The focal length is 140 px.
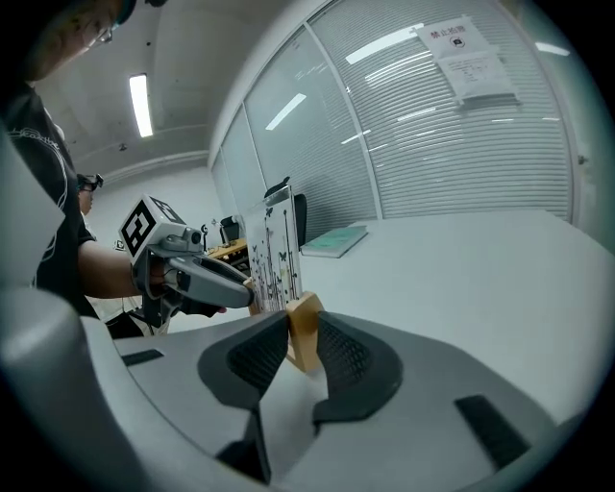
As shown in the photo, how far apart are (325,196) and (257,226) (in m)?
1.004

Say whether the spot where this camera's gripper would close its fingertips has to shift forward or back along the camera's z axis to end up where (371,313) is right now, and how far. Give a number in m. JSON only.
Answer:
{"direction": "forward", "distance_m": 0.095}

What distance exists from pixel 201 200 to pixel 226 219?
1.044 m

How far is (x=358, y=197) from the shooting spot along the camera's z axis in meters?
0.863

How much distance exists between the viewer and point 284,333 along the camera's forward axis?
0.331 feet

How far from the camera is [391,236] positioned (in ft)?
1.559

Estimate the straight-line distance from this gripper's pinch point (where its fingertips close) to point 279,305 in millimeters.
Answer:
20

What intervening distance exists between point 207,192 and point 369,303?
399.1 centimetres

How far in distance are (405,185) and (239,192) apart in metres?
2.223

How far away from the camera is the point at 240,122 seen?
4.779 ft

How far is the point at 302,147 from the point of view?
1.013 metres

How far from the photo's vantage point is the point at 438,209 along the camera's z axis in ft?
1.800

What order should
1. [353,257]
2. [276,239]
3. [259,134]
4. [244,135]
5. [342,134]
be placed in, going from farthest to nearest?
[244,135] → [259,134] → [342,134] → [353,257] → [276,239]

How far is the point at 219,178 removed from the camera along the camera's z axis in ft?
8.764

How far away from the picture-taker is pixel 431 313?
0.155m

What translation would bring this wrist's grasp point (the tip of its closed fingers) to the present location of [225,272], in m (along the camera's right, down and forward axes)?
(-0.111, -0.011, 0.090)

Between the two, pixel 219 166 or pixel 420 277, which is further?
pixel 219 166

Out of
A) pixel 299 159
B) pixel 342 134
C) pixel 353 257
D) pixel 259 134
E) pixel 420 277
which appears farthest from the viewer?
pixel 259 134

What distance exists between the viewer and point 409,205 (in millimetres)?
650

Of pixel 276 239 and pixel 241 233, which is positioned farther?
pixel 241 233

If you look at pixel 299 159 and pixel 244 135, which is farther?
pixel 244 135

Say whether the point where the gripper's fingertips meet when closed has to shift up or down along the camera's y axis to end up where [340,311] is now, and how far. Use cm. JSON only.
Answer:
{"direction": "down", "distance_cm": 6.2}

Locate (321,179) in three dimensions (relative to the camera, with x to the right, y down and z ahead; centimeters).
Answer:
(12.0, -47.8, 101.3)

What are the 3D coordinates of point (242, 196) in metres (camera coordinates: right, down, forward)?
(-0.973, -0.738, 2.097)

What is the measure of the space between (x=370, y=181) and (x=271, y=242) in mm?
849

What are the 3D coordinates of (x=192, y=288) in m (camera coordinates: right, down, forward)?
(-0.120, 0.048, 0.128)

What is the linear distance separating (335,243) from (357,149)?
64.9cm
